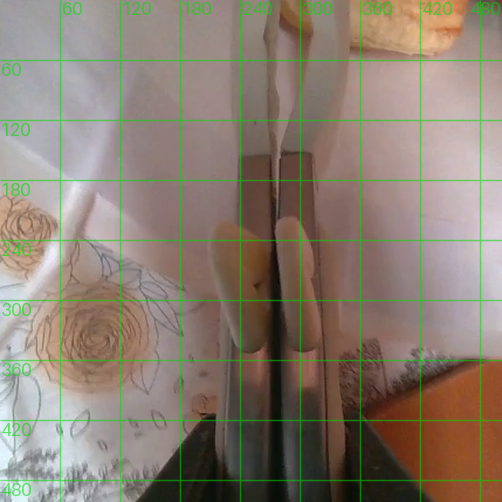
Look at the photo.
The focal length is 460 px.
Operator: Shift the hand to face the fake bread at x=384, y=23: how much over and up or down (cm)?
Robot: right by 4.8 and up by 8.5
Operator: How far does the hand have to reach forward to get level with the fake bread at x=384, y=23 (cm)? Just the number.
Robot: 15.8
